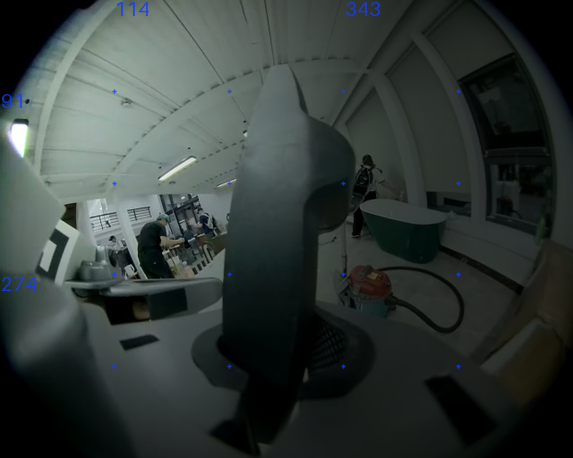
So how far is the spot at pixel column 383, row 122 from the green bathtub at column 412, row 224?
6.1 ft or so.

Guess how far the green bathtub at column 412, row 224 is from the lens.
Roughly 3.7 ft.

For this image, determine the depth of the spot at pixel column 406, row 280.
Close to 3.5 ft.

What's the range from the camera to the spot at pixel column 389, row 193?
7.2 ft.

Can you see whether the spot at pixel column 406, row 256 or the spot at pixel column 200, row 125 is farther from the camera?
The spot at pixel column 200, row 125.

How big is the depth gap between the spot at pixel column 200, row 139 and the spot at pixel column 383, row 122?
That's about 2.0 ft.

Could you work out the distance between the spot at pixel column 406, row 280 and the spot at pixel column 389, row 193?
I'd say 6.0 ft.

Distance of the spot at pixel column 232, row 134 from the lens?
Close to 8.5 ft.

